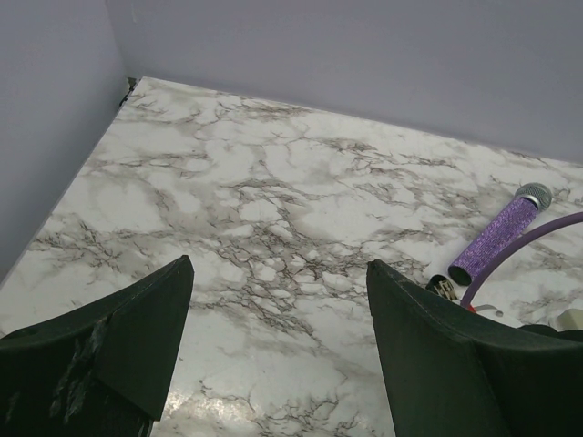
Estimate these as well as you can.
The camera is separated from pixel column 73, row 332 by 0.07 metres.
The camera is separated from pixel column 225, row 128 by 0.60 metres.
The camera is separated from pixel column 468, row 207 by 0.57 metres.
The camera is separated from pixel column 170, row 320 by 0.12 metres.
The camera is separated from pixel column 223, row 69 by 0.63 metres.
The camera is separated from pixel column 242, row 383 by 0.38 metres.
